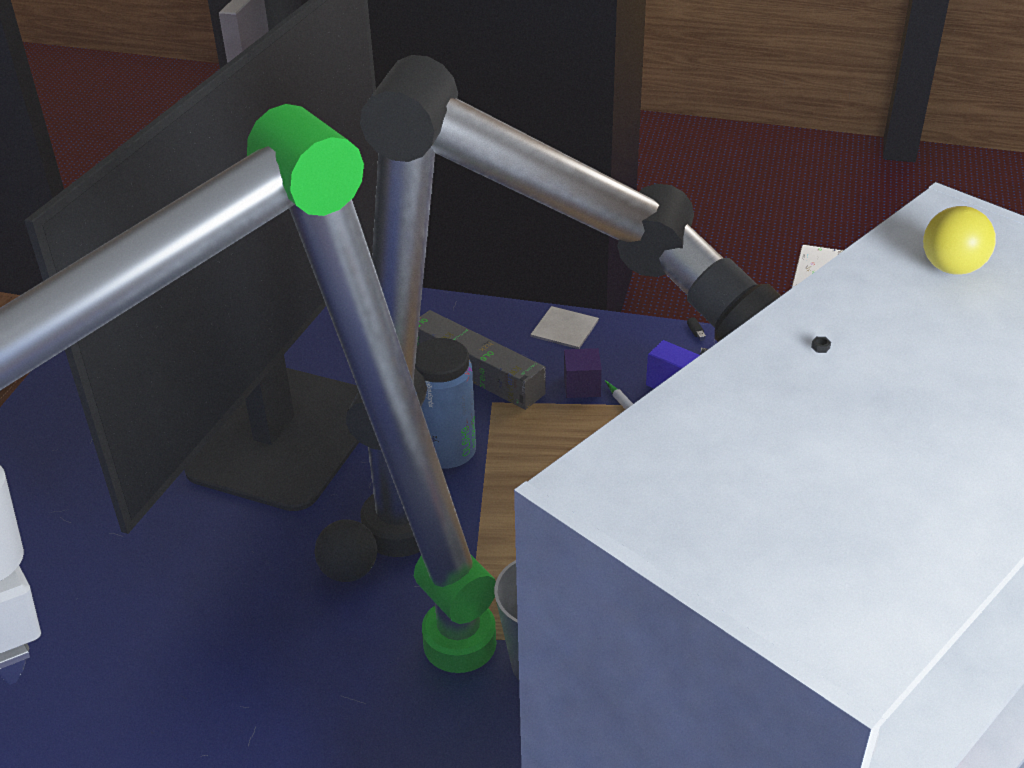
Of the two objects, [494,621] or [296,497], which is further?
[296,497]

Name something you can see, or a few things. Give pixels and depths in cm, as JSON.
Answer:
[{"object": "nut", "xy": [821, 344], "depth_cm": 74.4}, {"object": "monitor", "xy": [229, 300], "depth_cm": 131.1}]

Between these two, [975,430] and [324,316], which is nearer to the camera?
[975,430]

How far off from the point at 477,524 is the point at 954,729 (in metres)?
0.72

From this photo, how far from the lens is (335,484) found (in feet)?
4.76

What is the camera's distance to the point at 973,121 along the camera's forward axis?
361.2 cm

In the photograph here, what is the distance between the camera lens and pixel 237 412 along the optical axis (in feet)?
5.05

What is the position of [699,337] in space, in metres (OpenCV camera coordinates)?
(0.244, -0.061, 1.639)

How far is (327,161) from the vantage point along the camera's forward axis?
2.710 ft

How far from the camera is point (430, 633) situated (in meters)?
1.24

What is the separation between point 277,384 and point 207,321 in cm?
20.4

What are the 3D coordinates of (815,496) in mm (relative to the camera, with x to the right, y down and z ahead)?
(156, 58, 647)

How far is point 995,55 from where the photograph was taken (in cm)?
347.9

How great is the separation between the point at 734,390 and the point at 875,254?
0.573 feet

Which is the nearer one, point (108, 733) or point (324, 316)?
point (108, 733)

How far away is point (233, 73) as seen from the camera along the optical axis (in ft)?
4.02

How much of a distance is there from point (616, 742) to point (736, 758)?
0.321 ft

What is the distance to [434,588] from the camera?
1.19 meters
